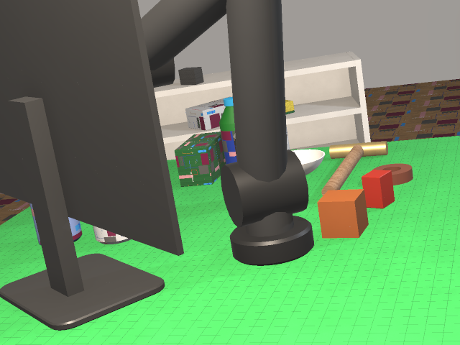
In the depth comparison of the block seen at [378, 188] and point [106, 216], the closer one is point [106, 216].
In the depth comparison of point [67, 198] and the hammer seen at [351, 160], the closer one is point [67, 198].
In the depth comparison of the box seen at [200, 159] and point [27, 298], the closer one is point [27, 298].
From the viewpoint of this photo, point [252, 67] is 42 in away.
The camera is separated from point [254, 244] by 46 in.
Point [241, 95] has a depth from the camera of 43 in.
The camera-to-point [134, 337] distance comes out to 40 in.
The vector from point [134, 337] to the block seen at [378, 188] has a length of 19 in.
